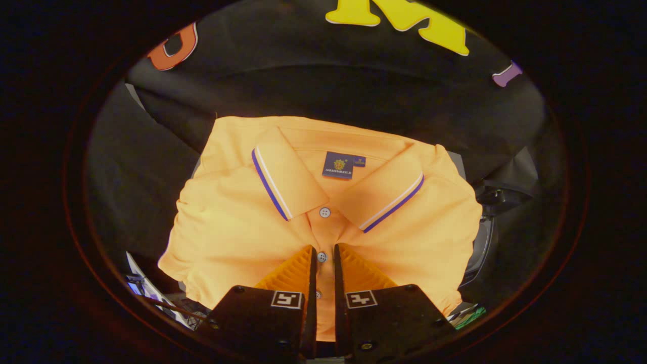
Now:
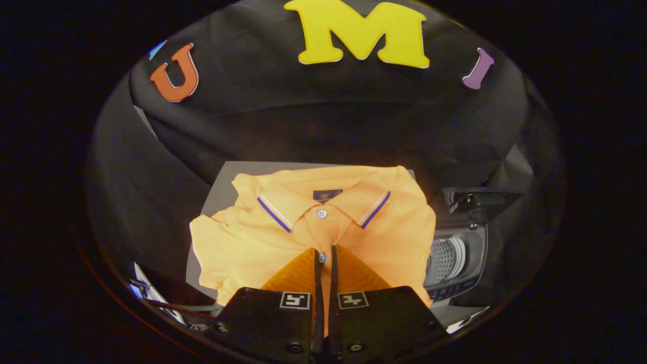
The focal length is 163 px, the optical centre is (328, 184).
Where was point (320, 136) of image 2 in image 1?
[329, 102]
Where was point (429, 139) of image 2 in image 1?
[446, 123]
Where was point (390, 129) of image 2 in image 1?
[409, 105]
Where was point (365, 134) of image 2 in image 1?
[381, 105]
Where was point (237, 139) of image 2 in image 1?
[233, 102]
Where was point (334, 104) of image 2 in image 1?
[353, 68]
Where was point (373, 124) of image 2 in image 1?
[392, 96]
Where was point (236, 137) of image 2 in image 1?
[232, 100]
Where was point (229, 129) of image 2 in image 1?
[225, 91]
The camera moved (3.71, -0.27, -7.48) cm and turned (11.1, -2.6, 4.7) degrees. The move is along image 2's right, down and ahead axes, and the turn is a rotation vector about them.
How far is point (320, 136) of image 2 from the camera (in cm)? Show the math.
Same point in image 1: (329, 102)
Lens distortion: too large to triangulate
Depth by eye: about 59.1 cm
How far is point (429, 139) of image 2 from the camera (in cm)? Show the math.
Same point in image 1: (446, 123)
Lens distortion: too large to triangulate
Depth by eye: about 55.8 cm
